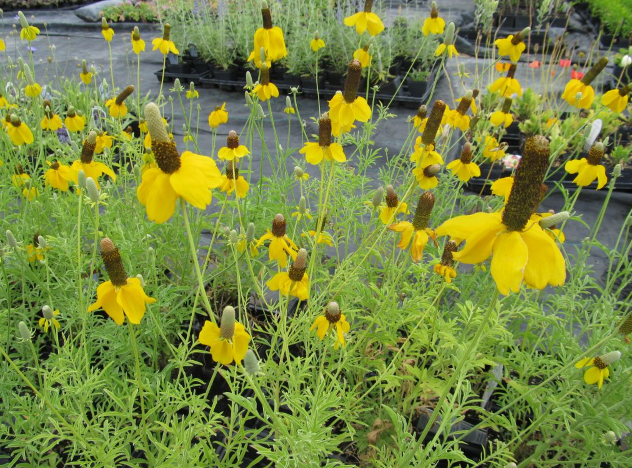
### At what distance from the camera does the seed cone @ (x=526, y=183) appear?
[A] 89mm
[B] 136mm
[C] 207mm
[C]

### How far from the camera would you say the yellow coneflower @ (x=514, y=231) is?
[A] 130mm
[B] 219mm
[B]

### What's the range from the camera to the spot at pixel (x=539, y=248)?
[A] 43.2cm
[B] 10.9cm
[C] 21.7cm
[C]

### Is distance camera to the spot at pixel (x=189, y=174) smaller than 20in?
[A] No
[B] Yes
[B]

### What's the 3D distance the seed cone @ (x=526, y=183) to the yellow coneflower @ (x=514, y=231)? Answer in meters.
0.020m

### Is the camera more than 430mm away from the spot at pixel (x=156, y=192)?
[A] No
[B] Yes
[A]

